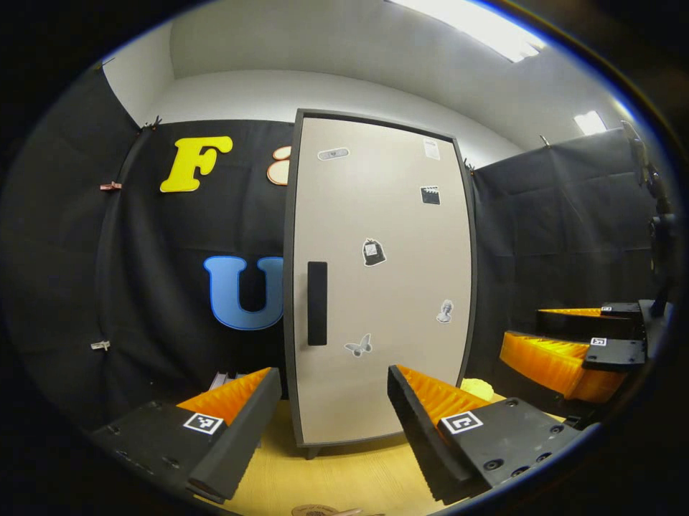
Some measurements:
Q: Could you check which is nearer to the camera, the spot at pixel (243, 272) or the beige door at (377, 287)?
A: the beige door at (377, 287)
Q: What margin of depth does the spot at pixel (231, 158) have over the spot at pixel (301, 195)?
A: around 0.422 m
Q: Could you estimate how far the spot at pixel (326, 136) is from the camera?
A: around 0.402 m
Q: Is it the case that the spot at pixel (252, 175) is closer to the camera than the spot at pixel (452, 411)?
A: nope
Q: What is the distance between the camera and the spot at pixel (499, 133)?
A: around 1.687 m
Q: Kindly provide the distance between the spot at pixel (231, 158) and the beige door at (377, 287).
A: around 0.861 m
